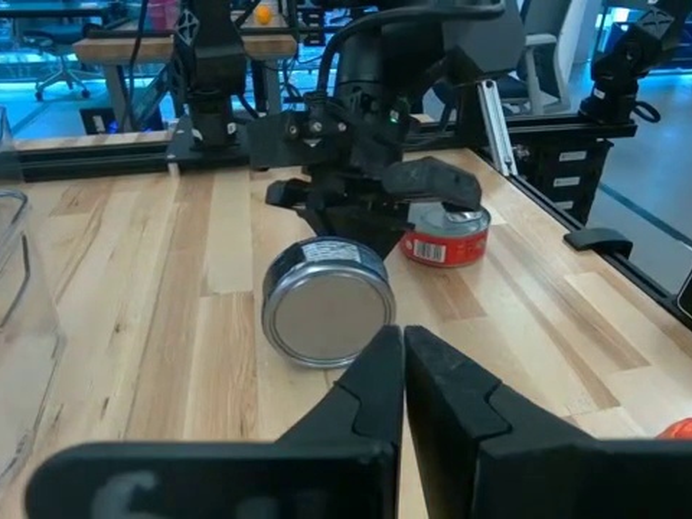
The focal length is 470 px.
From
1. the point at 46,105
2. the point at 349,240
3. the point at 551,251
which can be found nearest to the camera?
the point at 349,240

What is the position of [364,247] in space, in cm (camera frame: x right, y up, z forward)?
(1.2, 0.8, 29.7)

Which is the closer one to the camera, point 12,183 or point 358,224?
point 358,224

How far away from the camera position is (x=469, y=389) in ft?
0.234

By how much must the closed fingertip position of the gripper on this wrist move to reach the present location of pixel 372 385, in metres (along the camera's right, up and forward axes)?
(-0.010, 0.000, -0.036)

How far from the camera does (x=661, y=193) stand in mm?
2399

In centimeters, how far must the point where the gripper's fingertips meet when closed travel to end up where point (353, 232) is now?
21.3

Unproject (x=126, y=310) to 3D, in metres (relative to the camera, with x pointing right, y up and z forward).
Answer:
(-0.174, -0.041, 0.376)

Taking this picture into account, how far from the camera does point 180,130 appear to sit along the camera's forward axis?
0.676 m

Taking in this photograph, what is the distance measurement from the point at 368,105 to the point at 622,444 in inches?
11.62

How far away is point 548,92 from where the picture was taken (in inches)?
85.93

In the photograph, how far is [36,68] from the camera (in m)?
3.770

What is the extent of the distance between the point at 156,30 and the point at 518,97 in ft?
5.329

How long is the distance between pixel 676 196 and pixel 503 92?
1086mm

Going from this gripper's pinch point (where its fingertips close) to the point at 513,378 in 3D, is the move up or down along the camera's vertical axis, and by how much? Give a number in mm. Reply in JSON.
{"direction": "down", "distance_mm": 58}

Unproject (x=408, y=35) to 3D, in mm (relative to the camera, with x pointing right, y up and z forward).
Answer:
(38, 135, 281)

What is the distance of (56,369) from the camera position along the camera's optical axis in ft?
1.057

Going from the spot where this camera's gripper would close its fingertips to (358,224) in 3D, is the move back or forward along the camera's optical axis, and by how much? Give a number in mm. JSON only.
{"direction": "forward", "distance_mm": 207}

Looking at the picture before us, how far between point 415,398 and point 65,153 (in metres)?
0.699

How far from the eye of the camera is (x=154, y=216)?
51.5 centimetres

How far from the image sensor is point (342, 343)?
0.985 ft

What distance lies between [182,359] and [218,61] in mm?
376

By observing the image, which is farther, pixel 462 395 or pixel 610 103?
pixel 610 103

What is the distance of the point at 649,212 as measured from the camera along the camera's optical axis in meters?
2.213

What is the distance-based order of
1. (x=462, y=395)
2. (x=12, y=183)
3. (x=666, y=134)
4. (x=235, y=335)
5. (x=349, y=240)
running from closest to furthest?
(x=462, y=395) < (x=349, y=240) < (x=235, y=335) < (x=12, y=183) < (x=666, y=134)

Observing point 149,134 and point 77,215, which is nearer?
point 77,215

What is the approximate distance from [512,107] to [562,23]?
401 millimetres
